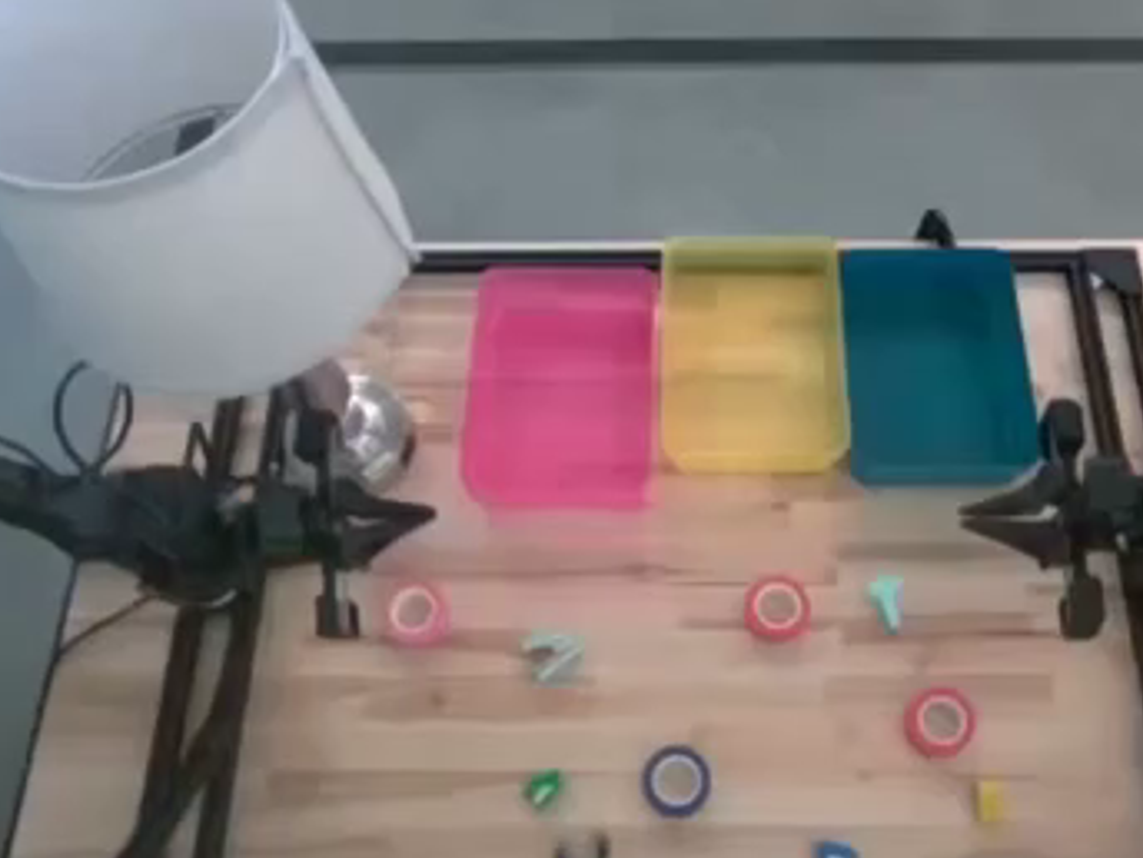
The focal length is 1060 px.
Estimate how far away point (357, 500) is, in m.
0.867
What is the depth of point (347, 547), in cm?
86.0
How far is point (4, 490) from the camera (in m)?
0.862
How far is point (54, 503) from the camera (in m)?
0.862
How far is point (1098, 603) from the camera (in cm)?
79.8
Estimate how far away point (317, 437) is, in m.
0.867
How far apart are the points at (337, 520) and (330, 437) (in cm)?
7.1
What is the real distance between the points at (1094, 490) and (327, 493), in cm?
60.3
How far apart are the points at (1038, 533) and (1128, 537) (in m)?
0.078
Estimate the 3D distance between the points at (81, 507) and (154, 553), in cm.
7.2
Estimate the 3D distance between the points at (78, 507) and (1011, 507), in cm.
76.0
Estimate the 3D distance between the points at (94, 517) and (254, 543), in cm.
13.4
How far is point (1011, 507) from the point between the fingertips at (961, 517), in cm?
4.0
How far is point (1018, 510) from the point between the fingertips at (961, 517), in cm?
4.8
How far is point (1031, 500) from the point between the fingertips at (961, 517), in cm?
5.6
